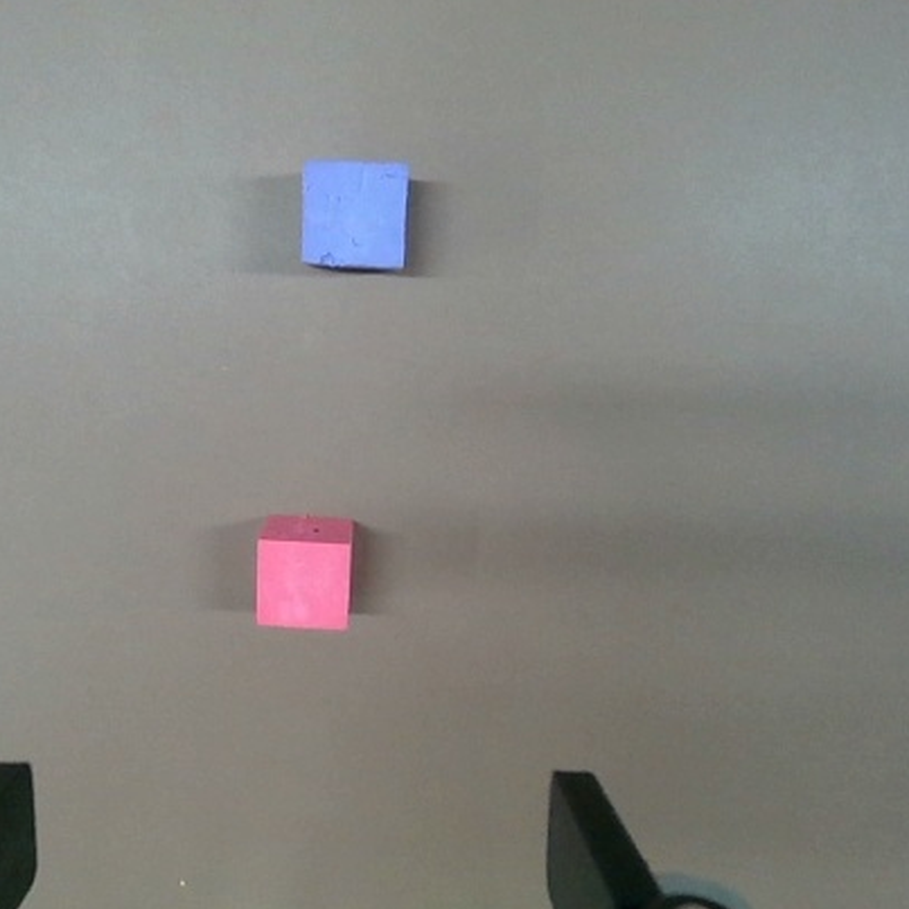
**Before grasping the purple block at (352,199), what lateral and vertical alignment move is needed? Reply in plain English.**
0.013 metres right and 0.201 metres up to line up with the purple block at (352,199).

**Give the along-axis distance from the fingertip plane to the pinkish-red block at (303,553). Tell me briefly.**
Roughly 0.396 metres.

**What advance is still needed to bring the fingertips level with the purple block at (352,199)? Tell me briefly.**
About 0.366 metres.

